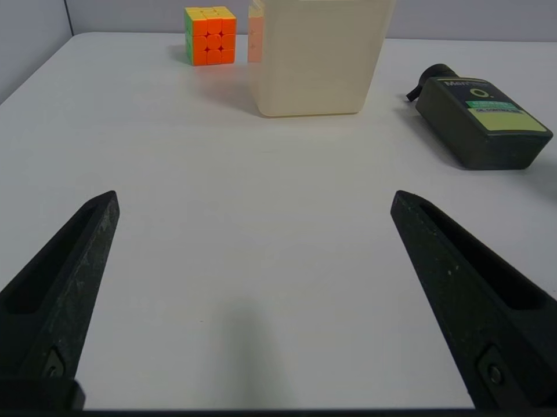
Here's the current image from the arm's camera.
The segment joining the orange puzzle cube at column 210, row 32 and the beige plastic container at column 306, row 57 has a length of 172 millimeters.
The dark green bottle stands 43 millimeters high.
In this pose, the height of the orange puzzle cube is 58 millimeters.
